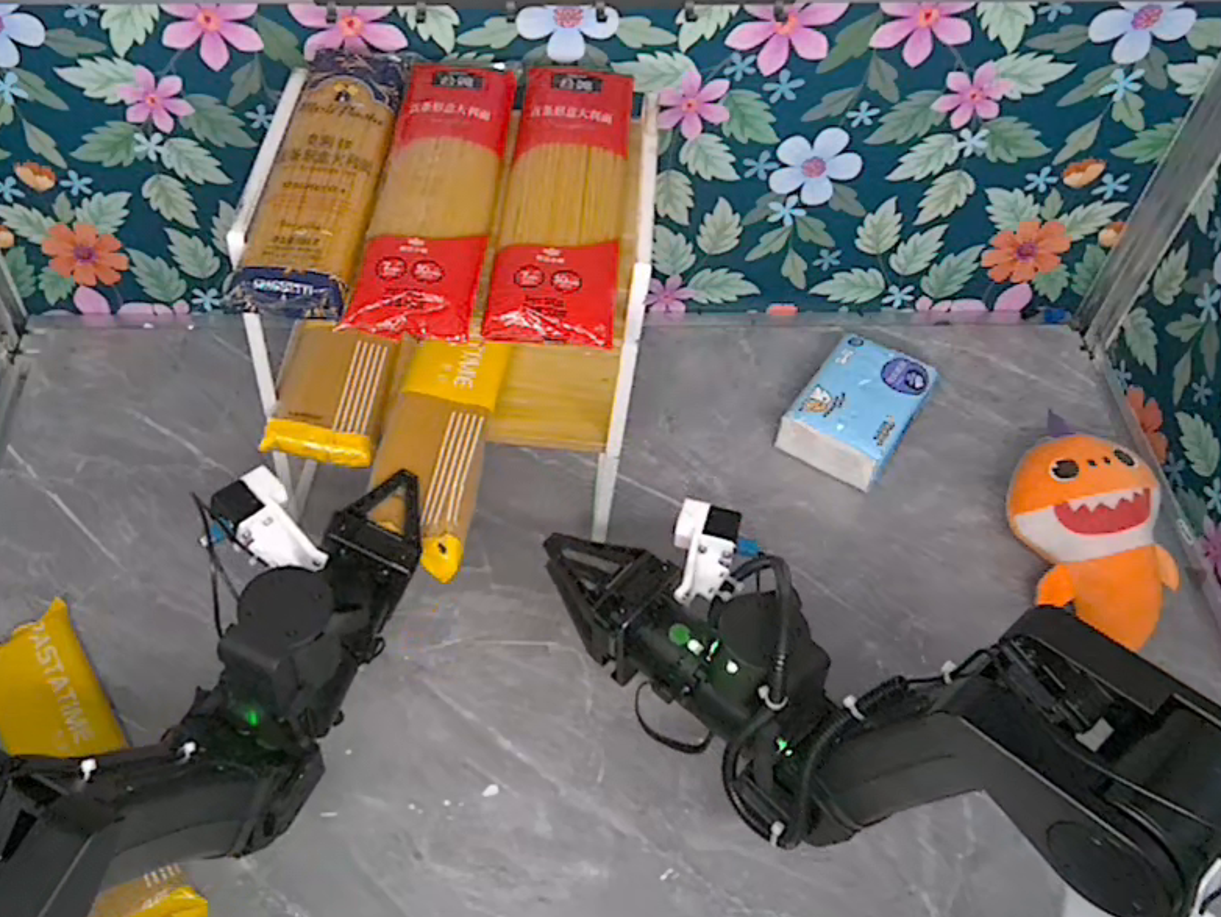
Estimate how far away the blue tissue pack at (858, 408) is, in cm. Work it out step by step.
Opposite edges: (810, 379), (906, 438)
Physical size ~ 10.3 cm
Size in the image = sqrt((906 - 810)**2 + (438 - 379)**2) = 113 px
Focal length ~ 1140 px
Distance from the camera = focal length * physical size / size in the image = 1140 * 10.3 / 113 = 103.9 cm
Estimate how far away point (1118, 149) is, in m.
1.101
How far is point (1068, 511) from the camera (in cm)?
97.9
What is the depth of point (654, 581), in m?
0.801
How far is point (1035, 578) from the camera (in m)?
1.003
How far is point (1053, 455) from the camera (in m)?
1.005
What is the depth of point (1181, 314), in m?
1.133
